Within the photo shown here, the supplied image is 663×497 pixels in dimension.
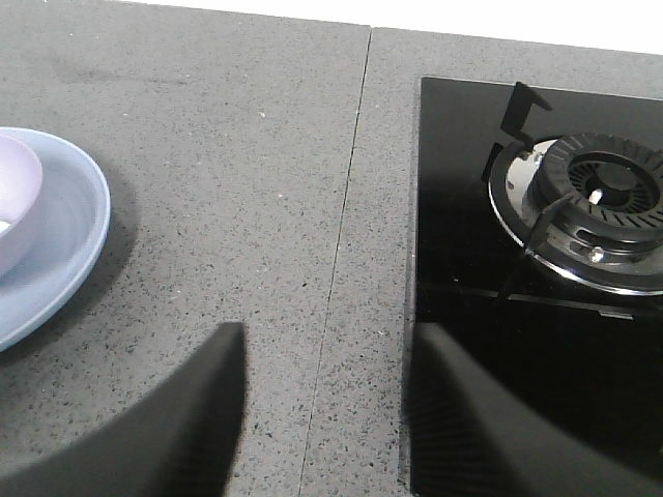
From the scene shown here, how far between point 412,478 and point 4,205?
35.7cm

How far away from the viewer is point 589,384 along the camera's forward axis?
0.327 m

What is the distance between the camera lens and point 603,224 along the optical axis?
1.233ft

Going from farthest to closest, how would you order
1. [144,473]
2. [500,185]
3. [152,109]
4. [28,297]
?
1. [152,109]
2. [500,185]
3. [28,297]
4. [144,473]

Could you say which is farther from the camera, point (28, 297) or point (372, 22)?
point (372, 22)

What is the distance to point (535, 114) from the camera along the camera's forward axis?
0.508 meters

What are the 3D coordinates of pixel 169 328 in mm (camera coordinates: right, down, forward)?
(-111, 64, 348)

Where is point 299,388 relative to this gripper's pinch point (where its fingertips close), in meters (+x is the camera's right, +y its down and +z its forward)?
(-0.021, 0.067, 0.203)

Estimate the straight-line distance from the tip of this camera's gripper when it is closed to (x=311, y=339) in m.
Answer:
0.230

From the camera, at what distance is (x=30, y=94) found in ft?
1.688

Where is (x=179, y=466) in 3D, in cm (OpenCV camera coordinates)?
(-2.0, 3.0, 6.8)

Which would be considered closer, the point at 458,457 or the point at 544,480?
the point at 544,480

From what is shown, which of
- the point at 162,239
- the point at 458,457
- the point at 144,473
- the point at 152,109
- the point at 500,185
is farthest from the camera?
the point at 152,109

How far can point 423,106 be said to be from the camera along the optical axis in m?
0.518

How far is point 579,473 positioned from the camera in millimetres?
64

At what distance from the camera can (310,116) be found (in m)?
0.507

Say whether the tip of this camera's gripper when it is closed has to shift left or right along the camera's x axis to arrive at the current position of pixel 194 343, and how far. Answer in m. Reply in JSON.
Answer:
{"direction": "left", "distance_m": 0.092}

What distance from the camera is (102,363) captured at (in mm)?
330

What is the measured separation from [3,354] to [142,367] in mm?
90

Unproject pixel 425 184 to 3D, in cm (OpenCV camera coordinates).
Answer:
(7.9, -4.3, 44.2)

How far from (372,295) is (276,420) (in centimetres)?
11.0

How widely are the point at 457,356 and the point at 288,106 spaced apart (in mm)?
448

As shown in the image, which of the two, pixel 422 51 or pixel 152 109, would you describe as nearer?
pixel 152 109

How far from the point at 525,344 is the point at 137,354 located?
0.255 metres

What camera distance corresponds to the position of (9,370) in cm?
32.5

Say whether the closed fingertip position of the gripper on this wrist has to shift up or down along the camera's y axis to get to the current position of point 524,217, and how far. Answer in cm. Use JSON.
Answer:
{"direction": "up", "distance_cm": 4.3}

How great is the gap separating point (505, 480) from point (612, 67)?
0.636 metres
